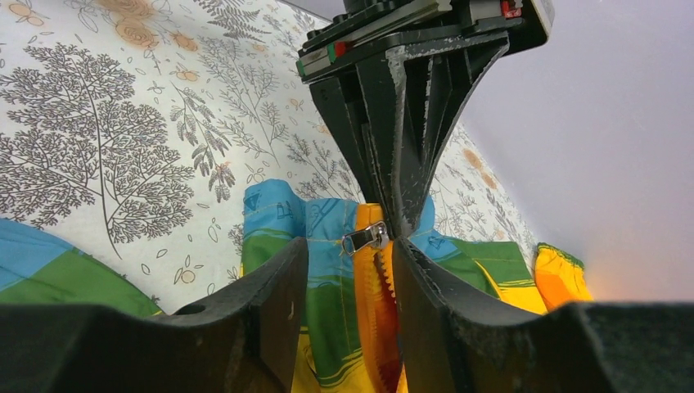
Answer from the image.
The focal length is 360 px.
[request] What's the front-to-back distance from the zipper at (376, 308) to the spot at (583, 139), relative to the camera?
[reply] Roughly 318 mm
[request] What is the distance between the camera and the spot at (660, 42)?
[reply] Roughly 416 mm
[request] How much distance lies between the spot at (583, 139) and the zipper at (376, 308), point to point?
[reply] Roughly 460 mm
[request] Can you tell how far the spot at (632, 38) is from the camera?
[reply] Roughly 438 mm
